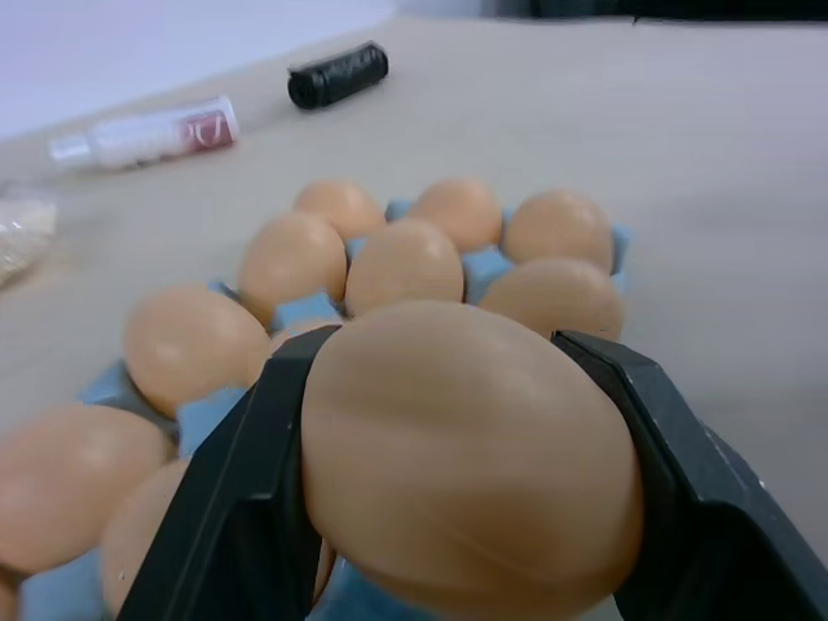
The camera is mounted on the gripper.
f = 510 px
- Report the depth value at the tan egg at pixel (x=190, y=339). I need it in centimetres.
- I'd estimate 15.5 centimetres.
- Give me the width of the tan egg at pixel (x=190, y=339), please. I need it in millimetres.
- Somewhere near 38 millimetres.
